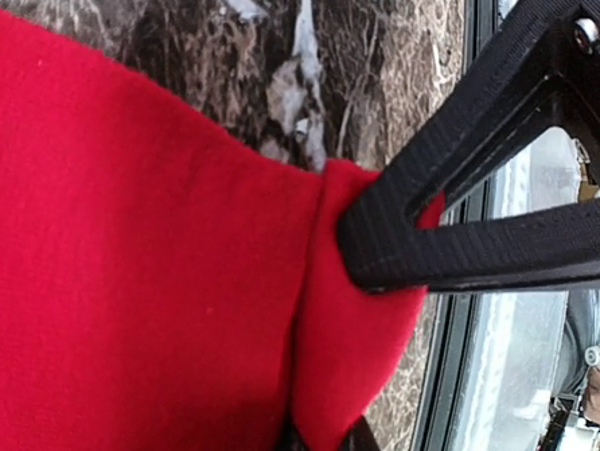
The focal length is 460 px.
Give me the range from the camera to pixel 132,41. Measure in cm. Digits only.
6.1

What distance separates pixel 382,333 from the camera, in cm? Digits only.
8.7

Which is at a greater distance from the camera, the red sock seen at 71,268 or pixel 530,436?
pixel 530,436

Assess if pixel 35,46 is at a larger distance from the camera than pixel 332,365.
Nope.

